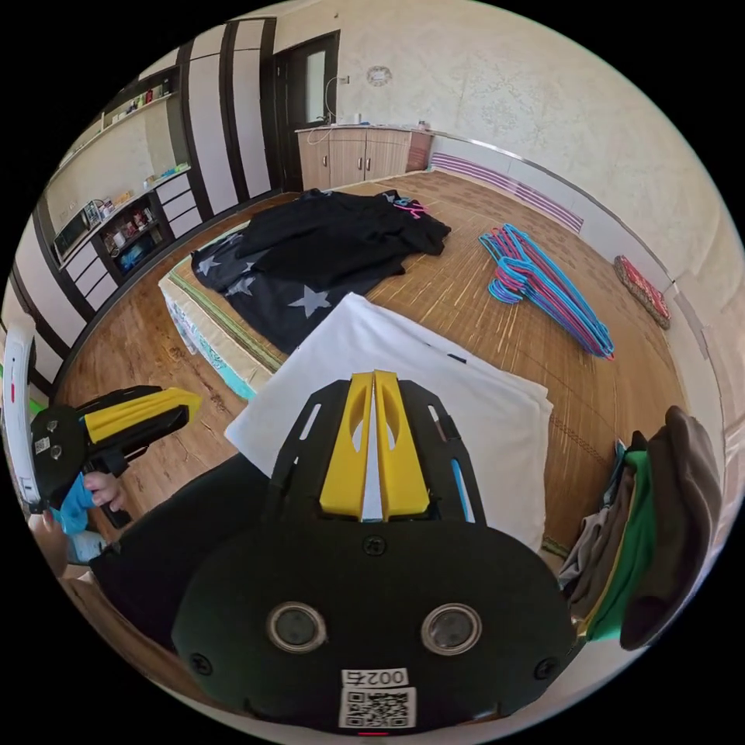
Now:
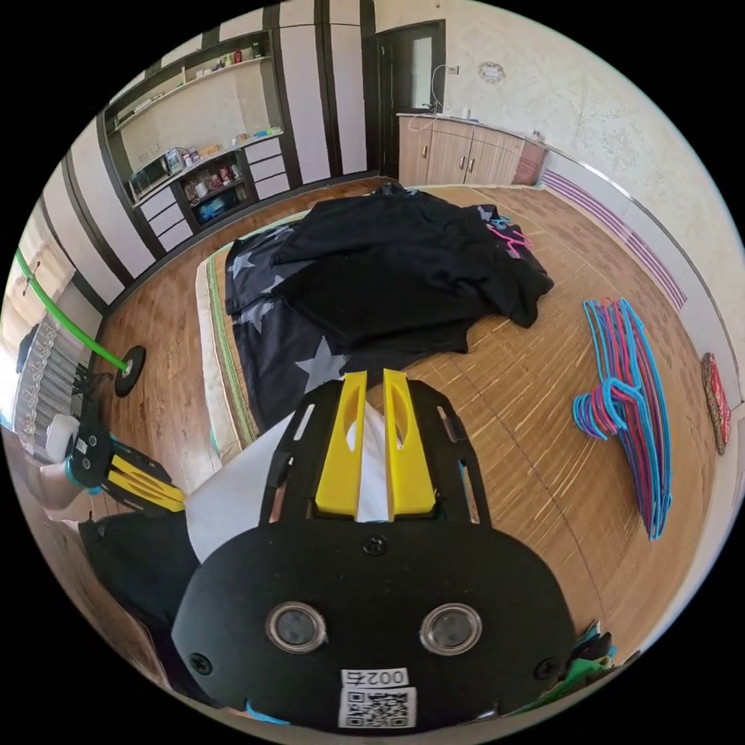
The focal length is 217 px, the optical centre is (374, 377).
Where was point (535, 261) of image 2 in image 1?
[435, 219]
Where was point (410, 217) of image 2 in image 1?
[334, 209]
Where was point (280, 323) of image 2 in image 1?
[266, 286]
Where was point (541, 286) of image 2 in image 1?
[442, 231]
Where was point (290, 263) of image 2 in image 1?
[253, 253]
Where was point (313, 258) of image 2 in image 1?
[272, 245]
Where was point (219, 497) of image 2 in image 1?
[256, 409]
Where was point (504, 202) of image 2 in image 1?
[402, 187]
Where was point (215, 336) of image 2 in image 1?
[207, 312]
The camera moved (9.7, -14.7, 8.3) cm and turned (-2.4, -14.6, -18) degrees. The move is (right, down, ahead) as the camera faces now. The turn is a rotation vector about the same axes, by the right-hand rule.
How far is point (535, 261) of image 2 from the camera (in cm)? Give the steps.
Match in image 1: (435, 219)
Lens distortion: too large to triangulate
Estimated depth ≈ 39.1 cm
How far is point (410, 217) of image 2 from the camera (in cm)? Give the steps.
Match in image 1: (334, 209)
Lens distortion: too large to triangulate
Estimated depth ≈ 44.3 cm
